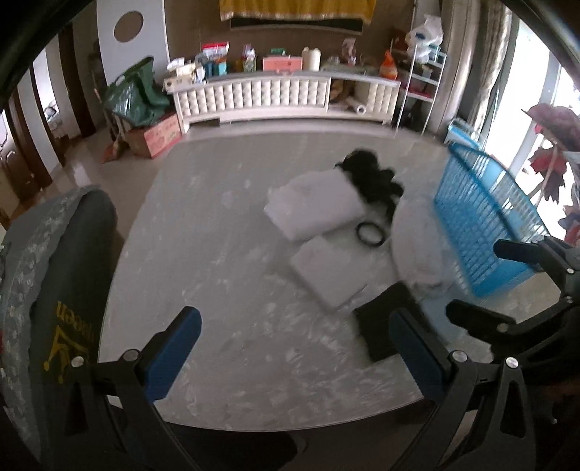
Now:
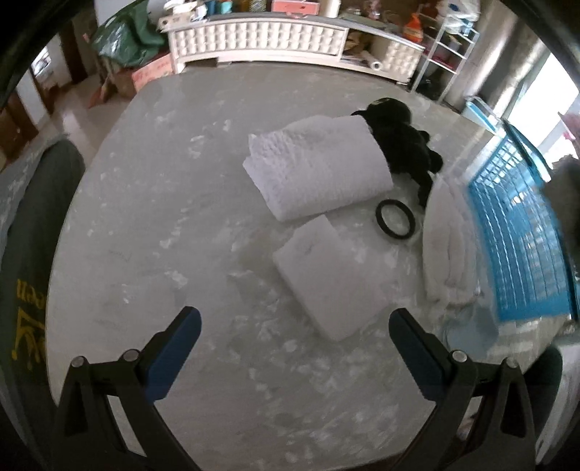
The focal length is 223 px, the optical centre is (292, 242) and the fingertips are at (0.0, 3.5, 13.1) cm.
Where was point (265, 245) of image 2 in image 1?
[284, 257]
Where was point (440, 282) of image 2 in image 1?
[408, 271]
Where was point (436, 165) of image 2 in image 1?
[398, 193]
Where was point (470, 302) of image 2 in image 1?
[439, 283]
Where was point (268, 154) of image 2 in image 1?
[281, 201]
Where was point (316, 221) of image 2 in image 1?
[315, 239]
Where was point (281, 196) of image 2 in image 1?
[291, 226]
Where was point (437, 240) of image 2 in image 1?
[402, 244]
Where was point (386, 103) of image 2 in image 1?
[356, 155]
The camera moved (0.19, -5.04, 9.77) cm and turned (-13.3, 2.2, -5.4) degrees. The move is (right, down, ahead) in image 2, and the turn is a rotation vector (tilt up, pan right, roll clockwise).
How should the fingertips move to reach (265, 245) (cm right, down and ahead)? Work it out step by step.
Match in image 1: (284, 257)
Lens distortion: small
Corrected for the turn = (284, 257) rotated by (13.3, -2.2, 5.4) degrees = (276, 204)
Shift in y = 204 - 245 = -41 px
Pixels from centre = 204 - 242 = -38 px
Depth = (focal length * move down - pixels from centre * move ahead) / shift = (223 * (-5.04) - (-38) * 9.77) / (-41) = (-1123.92 - (-371.26)) / (-41) = -752.66 / (-41) = 18.4 cm
Right of the camera = (x - centre x) * depth / focal length = (265 - 292) * 18.4 / 223 = -2.2 cm
Down from the camera = (y - centre y) * depth / focal length = (245 - 242) * 18.4 / 223 = 0.2 cm
From the fingertips = (right, down, depth) - fingertips = (-2.2, 0.2, 18.4) - (0.0, 3.5, 13.1) = (-2.2, -3.3, 5.3) cm
Would closing now pinch that exact spot? no
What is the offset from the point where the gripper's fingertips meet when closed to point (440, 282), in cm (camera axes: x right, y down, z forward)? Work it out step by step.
Match in image 1: (408, 271)
Lens distortion: large, but it has little effect on this depth
Corrected for the turn = (408, 271) rotated by (13.3, -2.2, 5.4) degrees = (396, 229)
Shift in y = 229 - 282 = -53 px
Pixels from centre = 229 - 242 = -13 px
Depth = (focal length * move down - pixels from centre * move ahead) / shift = (223 * (-5.04) - (-13) * 9.77) / (-53) = (-1123.92 - (-127.01)) / (-53) = -996.91 / (-53) = 18.8 cm
Right of the camera ≈ 15.1 cm
Down from the camera ≈ 4.0 cm
From the fingertips = (right, down, depth) - fingertips = (15.1, 4.0, 18.8) - (0.0, 3.5, 13.1) = (15.1, 0.5, 5.7) cm
Would closing now pinch that exact spot? no
